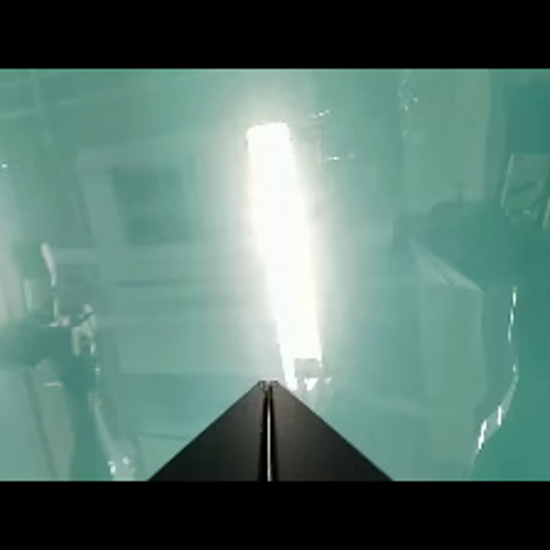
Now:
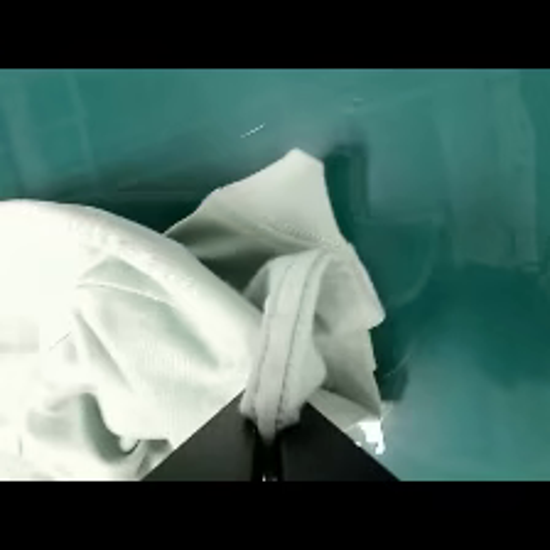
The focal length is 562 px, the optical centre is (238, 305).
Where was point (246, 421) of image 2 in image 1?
on the gripper
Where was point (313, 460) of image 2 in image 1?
on the gripper
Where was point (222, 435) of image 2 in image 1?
on the gripper
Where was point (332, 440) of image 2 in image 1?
on the gripper
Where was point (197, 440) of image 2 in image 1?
on the gripper
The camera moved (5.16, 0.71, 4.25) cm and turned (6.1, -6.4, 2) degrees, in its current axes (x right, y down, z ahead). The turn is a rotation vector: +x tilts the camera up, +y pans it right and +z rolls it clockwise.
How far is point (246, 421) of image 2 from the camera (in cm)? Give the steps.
In image 1: it moves with the camera, so can't triangulate
Depth ≈ 15.8 cm
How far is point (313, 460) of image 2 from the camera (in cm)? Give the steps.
In image 1: it moves with the camera, so can't triangulate
Depth ≈ 13.5 cm
